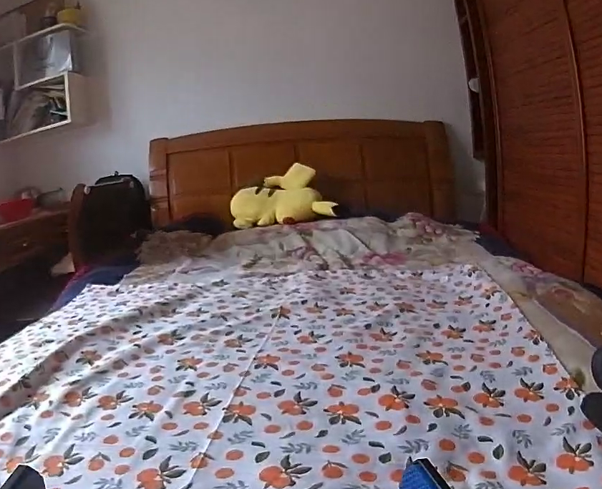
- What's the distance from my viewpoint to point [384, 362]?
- About 69.5 cm.
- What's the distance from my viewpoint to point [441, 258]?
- About 142.1 cm.
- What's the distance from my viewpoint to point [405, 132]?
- About 212.7 cm.
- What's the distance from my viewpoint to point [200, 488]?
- About 39.4 cm.
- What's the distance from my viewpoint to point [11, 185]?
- About 216.0 cm.
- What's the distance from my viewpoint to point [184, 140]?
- About 217.5 cm.
